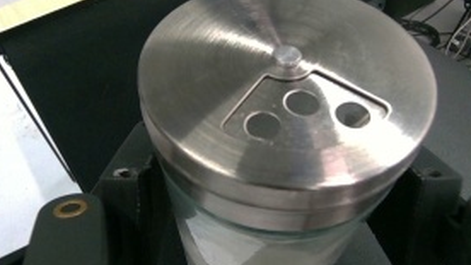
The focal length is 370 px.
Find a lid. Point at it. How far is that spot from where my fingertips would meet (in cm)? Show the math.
Where the fingertips would meet: at (257, 142), depth ≈ 11.2 cm
Lid: at (287, 93), depth ≈ 4.8 cm
Forward = object depth − fingertip depth = 4.8 − 11.2 = -6.4 cm
Right of the fingertips ≈ -0.1 cm
Down from the fingertips ≈ -1.0 cm
Distance = √(forward² + right² + down²) = √((-6.4)² + (-0.1)² + (-1.0)²) = 6.5 cm
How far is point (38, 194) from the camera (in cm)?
32.2
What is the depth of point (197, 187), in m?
0.047
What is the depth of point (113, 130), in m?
0.180
